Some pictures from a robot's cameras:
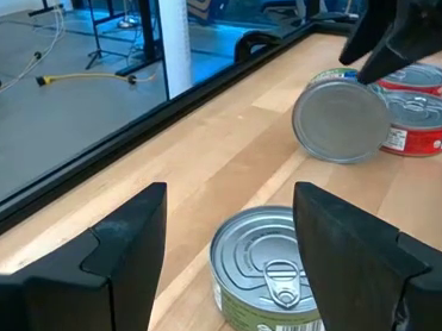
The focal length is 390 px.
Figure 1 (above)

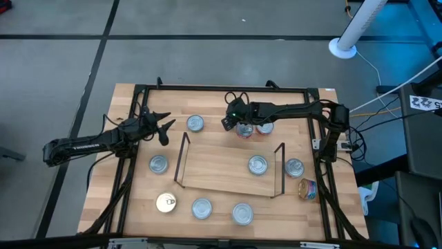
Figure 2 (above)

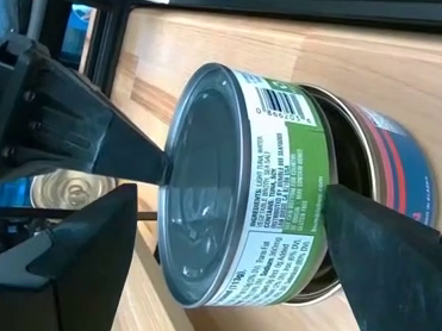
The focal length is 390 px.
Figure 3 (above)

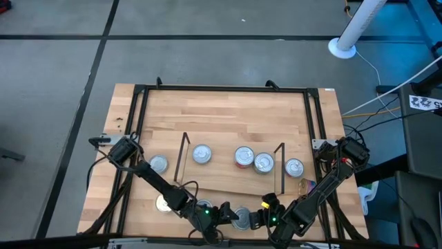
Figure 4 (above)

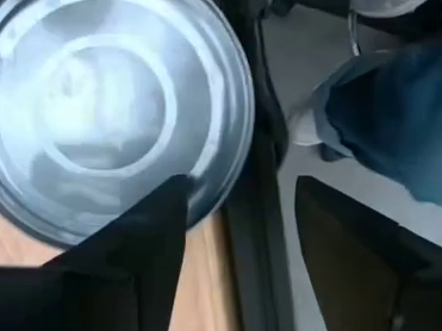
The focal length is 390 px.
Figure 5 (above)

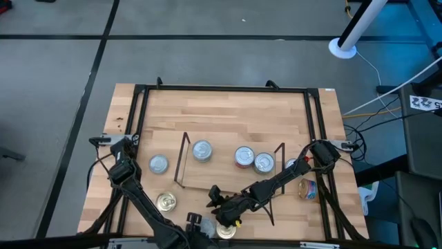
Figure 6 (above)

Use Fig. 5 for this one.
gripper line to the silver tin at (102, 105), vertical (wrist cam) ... 1 inch up.
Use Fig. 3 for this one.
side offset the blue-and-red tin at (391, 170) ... 2 inches to the right.
